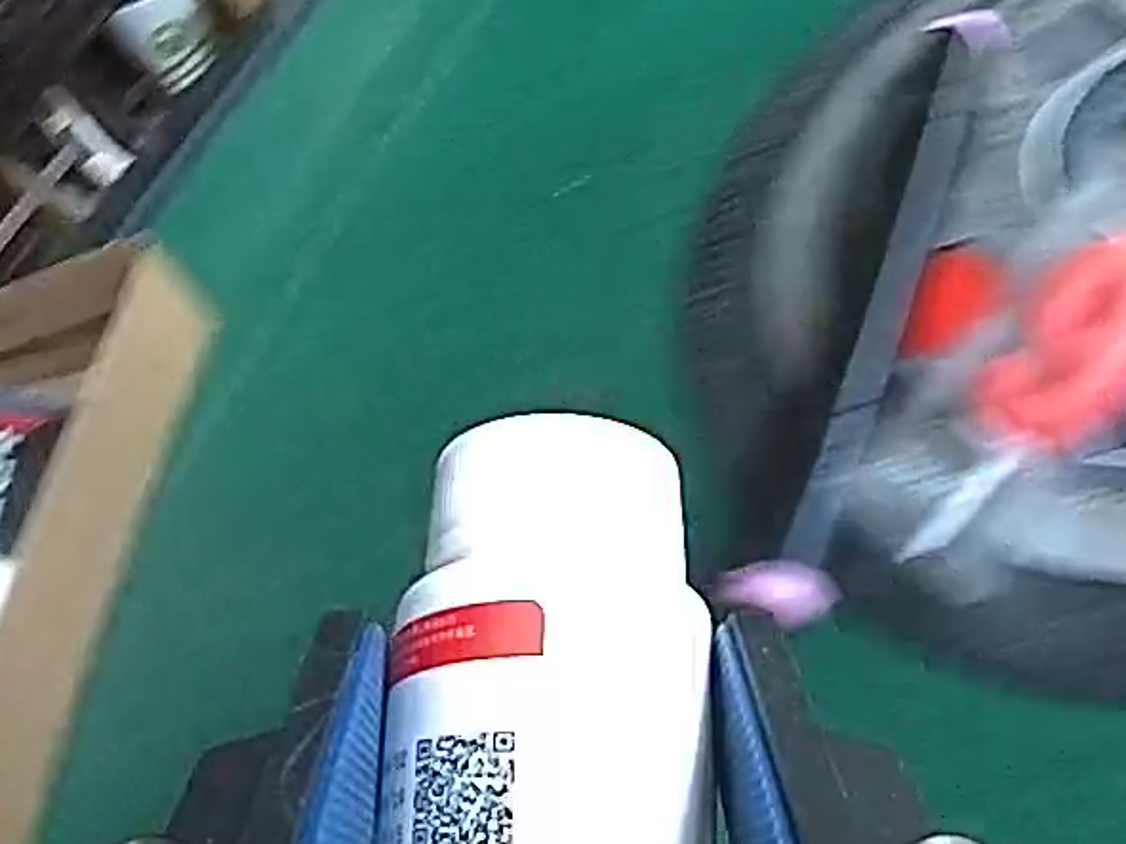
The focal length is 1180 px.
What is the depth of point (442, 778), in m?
0.099
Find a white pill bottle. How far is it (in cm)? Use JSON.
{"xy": [543, 736], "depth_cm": 10.0}
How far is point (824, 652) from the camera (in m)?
0.184
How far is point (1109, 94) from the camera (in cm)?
22.9
